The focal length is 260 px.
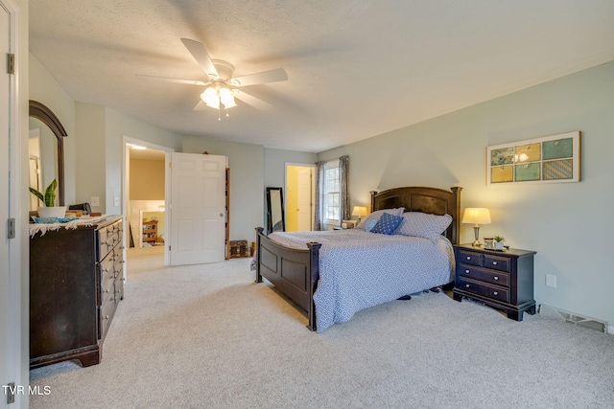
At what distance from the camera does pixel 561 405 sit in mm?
1563

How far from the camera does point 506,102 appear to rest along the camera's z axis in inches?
123

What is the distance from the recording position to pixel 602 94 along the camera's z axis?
246cm

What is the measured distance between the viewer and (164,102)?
11.1 ft

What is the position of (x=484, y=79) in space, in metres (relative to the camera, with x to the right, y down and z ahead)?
(1.87, -1.33, 2.73)

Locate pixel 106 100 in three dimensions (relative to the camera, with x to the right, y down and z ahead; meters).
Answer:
(-2.58, -1.35, 3.34)

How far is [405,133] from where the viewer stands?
4434 mm

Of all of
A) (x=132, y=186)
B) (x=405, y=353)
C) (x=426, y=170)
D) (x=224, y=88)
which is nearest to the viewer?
(x=405, y=353)

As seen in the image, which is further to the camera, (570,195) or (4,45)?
(570,195)

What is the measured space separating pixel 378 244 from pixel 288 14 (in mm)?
2316

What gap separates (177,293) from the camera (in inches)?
133

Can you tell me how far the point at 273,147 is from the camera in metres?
6.11

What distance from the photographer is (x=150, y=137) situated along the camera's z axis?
14.3 feet

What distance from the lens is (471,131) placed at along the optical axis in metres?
3.50

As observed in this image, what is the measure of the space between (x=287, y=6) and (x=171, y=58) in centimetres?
128

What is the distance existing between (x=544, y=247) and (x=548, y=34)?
82.8 inches

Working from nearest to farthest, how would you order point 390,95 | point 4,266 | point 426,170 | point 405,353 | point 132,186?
1. point 4,266
2. point 405,353
3. point 390,95
4. point 426,170
5. point 132,186

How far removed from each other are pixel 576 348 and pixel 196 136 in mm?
5993

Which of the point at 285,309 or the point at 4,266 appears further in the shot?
the point at 285,309

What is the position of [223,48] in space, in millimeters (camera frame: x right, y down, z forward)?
(-707, -1317, 2180)

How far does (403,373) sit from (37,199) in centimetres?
330

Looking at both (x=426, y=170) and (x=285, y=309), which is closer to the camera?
(x=285, y=309)

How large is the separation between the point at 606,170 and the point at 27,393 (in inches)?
183
